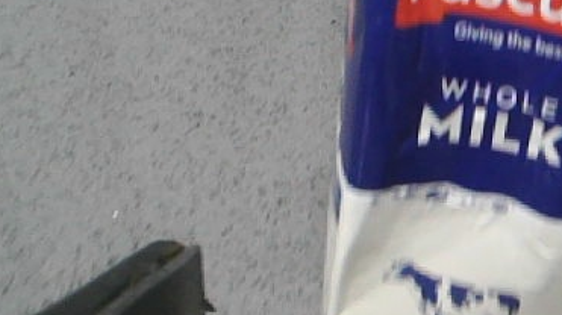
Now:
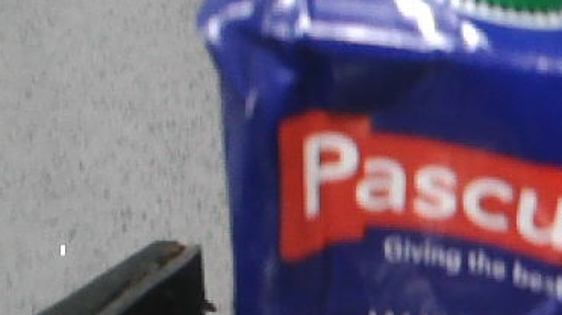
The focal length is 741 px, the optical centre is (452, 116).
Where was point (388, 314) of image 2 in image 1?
[454, 80]
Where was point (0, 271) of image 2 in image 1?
[101, 153]
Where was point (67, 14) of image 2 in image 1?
out of view
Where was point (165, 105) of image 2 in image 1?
[223, 35]
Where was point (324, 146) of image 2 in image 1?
out of view
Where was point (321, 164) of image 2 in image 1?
out of view
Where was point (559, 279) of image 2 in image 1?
out of view
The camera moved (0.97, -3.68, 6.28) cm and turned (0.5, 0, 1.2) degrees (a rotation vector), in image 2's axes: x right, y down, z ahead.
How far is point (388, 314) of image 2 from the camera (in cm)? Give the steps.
In image 1: (454, 80)
Lens distortion: small
Corrected for the turn = (454, 80) rotated by (-0.5, 0, -1.2) degrees = (453, 86)
Parallax in y = 86 - 314 = -228 px
Pixels from centre = 86 - 116 = -30 px
Depth = (focal length * move down - pixels from centre * move ahead) / parallax = (741 * (-3.68) - (-30) * 6.28) / (-228) = (-2726.88 - (-188.4)) / (-228) = -2538.48 / (-228) = 11.1 cm
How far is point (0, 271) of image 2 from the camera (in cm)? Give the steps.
In image 1: (101, 153)
Lens distortion: small
Corrected for the turn = (101, 153) rotated by (-0.5, 0, -1.2) degrees = (102, 167)
Parallax in y = 167 - 271 = -104 px
Pixels from centre = 167 - 116 = 51 px
Depth = (focal length * move down - pixels from centre * move ahead) / parallax = (741 * (-3.68) - 51 * 6.28) / (-104) = (-2726.88 - 320.28) / (-104) = -3047.16 / (-104) = 29.3 cm
